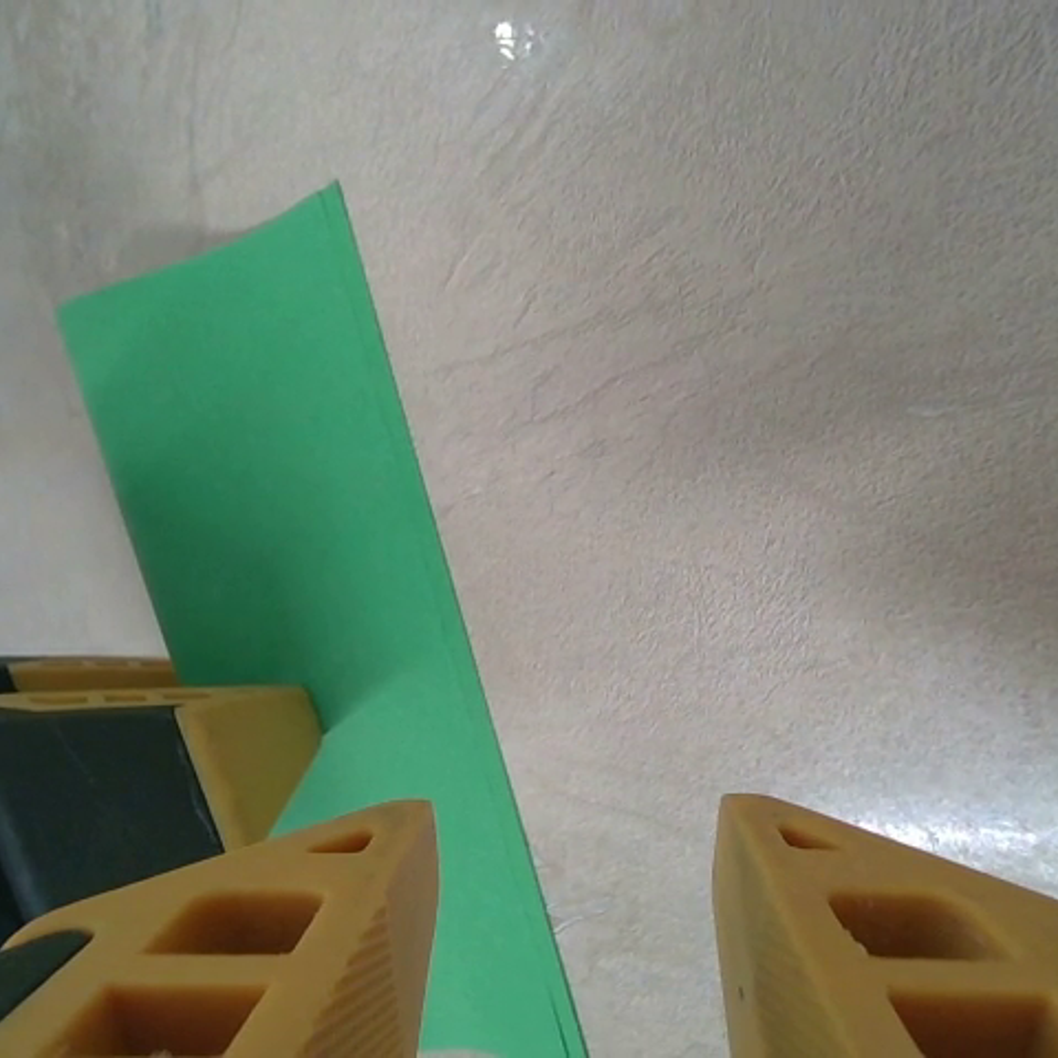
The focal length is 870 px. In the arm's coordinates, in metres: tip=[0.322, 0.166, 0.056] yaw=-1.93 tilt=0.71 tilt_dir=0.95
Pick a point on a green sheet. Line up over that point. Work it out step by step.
Green sheet: at (232, 369)
Going straight down, the gripper lands at: (780, 685)
Gap right in the picture ≈ -0.142 m
Gap up in the picture ≈ 0.036 m
Picture right, in the arm's axes = (cos(yaw), sin(yaw)) = (cos(-1.93), sin(-1.93)) = (-0.352, -0.936)
Picture up, in the arm's axes = (-sin(yaw), cos(yaw)) = (0.936, -0.352)
Move = gap right × picture right + gap up × picture up = -0.142 × (-0.352, -0.936) + 0.036 × (0.936, -0.352) = (0.084, 0.120) m
Target = tip + move = (0.322, 0.166) + (0.084, 0.120) = (0.406, 0.286) m
Distance to move = √(0.084² + 0.120²) = 0.146 m
Lined up to begin with (within 0.02 m)? 0.146 ≥ 0.02, so no
